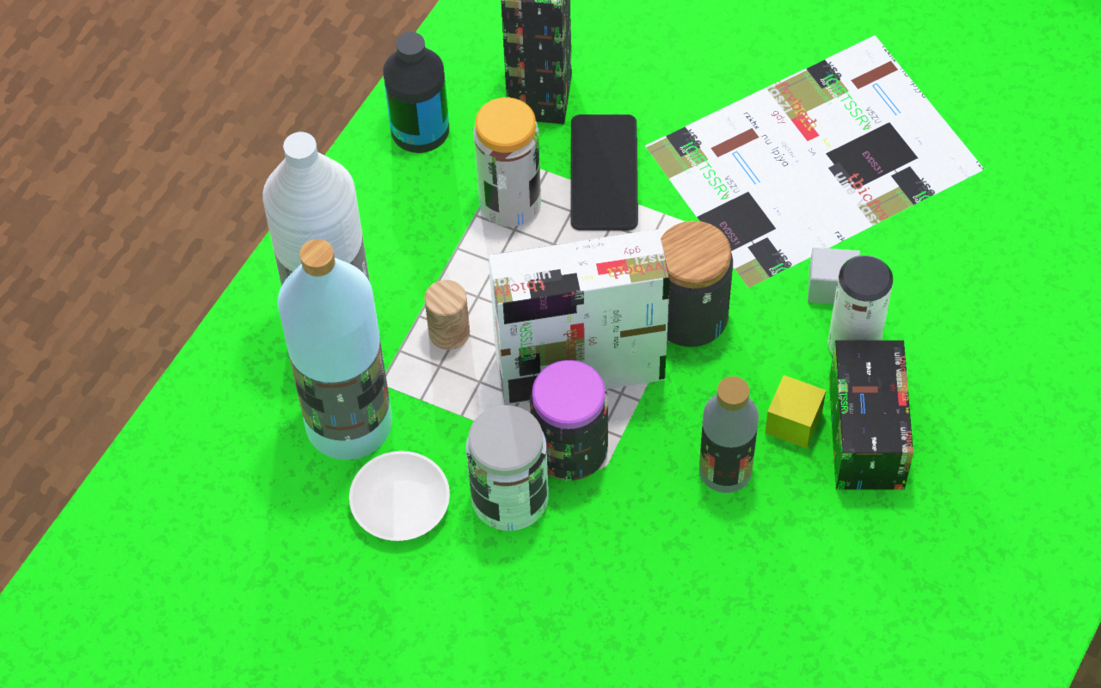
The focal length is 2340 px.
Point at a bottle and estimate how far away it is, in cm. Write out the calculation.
Pixel: (416, 95)
Endpoints: (386, 96), (445, 88)
Size in pixels = √((445 − 386)² + (96 − 88)²) = 60 px
True size ≈ 6.2 cm
Depth = focal length × true size ÷ size in pixels = 2340 × 6.2 ÷ 60 = 241.8 cm
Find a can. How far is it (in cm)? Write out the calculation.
Pixel: (861, 300)
Endpoints: (835, 302), (887, 311)
Size in pixels = √((887 − 835)² + (311 − 302)²) = 53 px
True size ≈ 5.2 cm
Depth = focal length × true size ÷ size in pixels = 2340 × 5.2 ÷ 53 = 229.6 cm
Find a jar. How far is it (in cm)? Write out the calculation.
Pixel: (507, 162)
Endpoints: (475, 164), (538, 159)
Size in pixels = √((538 − 475)² + (164 − 159)²) = 63 px
True size ≈ 6.4 cm
Depth = focal length × true size ÷ size in pixels = 2340 × 6.4 ÷ 63 = 237.7 cm
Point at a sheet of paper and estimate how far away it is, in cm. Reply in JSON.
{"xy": [814, 159], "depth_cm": 251.5}
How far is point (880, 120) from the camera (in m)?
2.539
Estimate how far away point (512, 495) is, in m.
2.225
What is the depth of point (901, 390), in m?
2.279
